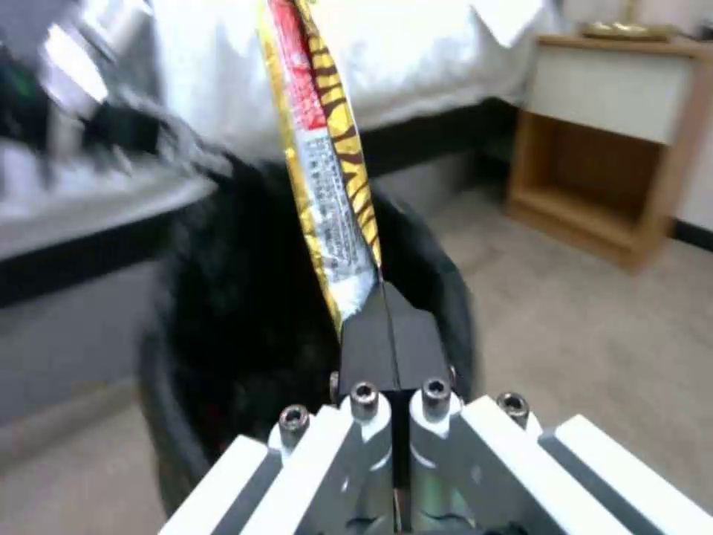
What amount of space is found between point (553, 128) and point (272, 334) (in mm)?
1267

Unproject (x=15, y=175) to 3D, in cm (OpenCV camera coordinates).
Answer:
(-43.0, -8.3, 45.9)

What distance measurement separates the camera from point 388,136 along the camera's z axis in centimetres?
91.2

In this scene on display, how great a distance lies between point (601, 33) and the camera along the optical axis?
0.969m

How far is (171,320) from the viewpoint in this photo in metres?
0.285

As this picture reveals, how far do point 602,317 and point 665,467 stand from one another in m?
0.332

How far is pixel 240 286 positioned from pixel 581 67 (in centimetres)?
104.9

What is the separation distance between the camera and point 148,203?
0.570 m

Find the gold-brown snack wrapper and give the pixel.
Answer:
[323, 163]

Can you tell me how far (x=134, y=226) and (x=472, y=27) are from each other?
2.728ft

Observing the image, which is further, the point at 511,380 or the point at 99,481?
the point at 511,380

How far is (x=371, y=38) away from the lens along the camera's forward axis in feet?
2.420

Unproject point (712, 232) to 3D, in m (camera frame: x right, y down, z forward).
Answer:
(1.079, -0.070, 1.102)

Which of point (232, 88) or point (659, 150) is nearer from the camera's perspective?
point (232, 88)

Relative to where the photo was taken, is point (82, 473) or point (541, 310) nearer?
point (82, 473)

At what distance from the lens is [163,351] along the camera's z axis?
263 mm

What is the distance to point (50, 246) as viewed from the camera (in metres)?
0.541

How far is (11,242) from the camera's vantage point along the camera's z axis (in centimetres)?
49.1
